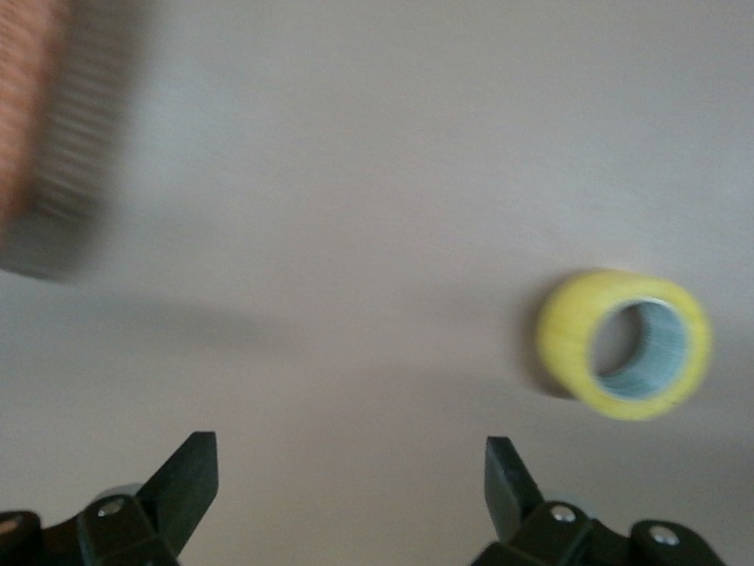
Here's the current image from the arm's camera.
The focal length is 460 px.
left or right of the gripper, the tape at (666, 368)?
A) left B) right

B) right

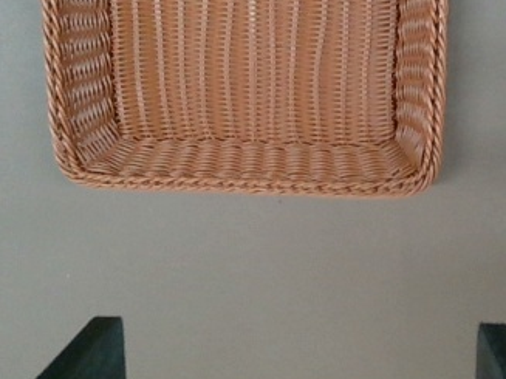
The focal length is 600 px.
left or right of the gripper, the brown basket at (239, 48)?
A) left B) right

A) left

